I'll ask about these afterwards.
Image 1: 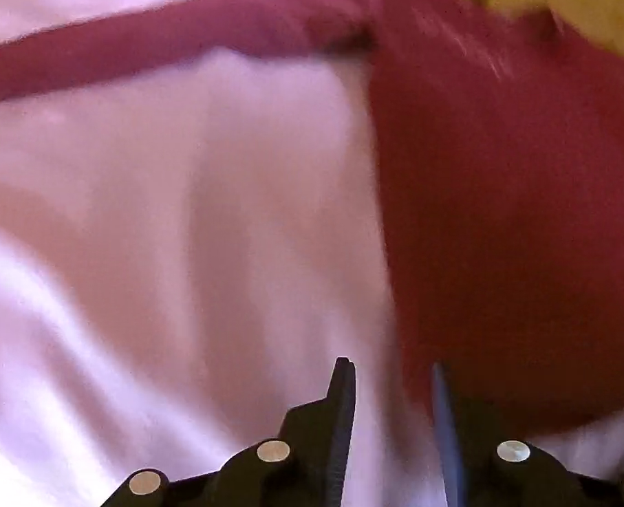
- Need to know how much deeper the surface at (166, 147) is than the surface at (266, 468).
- The surface at (166, 147) is more remote from the camera than the surface at (266, 468) by 8.2 inches.
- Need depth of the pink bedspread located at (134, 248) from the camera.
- The distance from the camera to the pink bedspread located at (134, 248) is 9.2 inches.
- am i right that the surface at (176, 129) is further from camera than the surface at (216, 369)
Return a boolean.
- True
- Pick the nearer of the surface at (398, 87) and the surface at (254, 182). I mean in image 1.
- Comparing how far the surface at (398, 87) and the surface at (254, 182) are from the camera, the nearer is the surface at (254, 182).
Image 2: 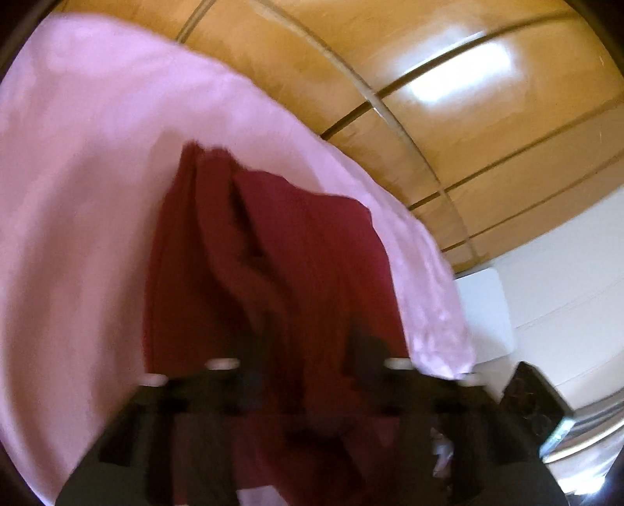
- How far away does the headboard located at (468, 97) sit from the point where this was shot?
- From where the picture was taken, the headboard located at (468, 97) is about 14.5 inches away.
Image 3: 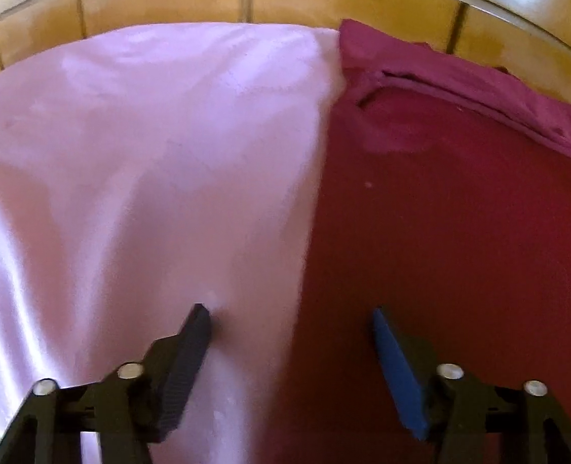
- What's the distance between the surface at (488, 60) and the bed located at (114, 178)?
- The bed located at (114, 178) lies at a distance from the surface at (488, 60) of about 25.6 inches.
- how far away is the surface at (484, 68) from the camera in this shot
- From where the picture was taken, the surface at (484, 68) is about 11.2 inches away.
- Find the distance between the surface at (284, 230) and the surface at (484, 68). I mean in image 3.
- From the surface at (284, 230) to the surface at (484, 68) it is 13.1 inches.
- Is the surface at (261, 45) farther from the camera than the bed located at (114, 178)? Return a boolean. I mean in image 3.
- True
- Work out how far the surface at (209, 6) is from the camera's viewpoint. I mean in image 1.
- The surface at (209, 6) has a depth from the camera of 14.2 inches.
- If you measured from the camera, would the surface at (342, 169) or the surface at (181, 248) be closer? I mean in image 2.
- Of the two, the surface at (342, 169) and the surface at (181, 248), the one nearest the camera is the surface at (181, 248).
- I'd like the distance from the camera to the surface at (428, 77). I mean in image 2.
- The camera sees the surface at (428, 77) at a depth of 13.8 inches.
